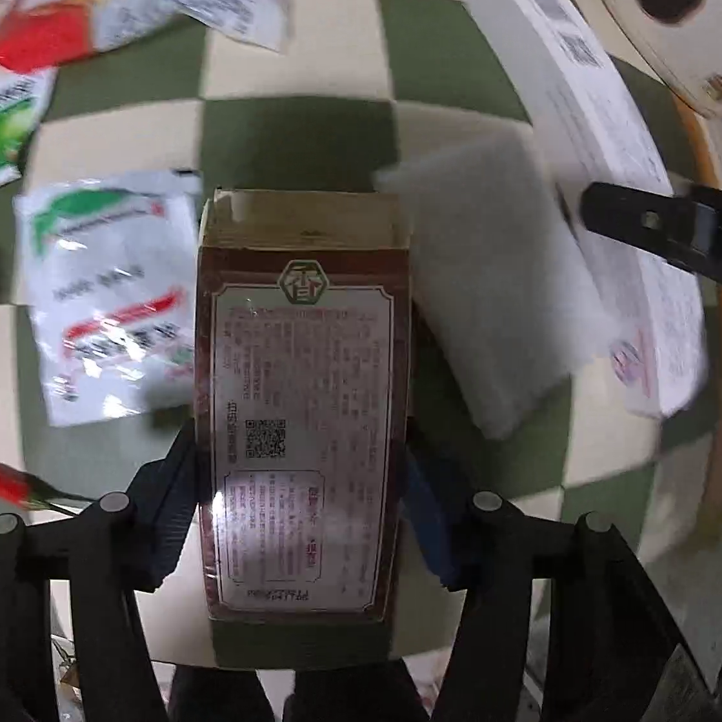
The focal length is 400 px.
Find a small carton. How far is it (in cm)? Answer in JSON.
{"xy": [304, 277], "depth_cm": 10.7}
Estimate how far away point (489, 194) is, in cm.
14.4
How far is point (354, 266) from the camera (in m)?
0.107
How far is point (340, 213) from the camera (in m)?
0.110
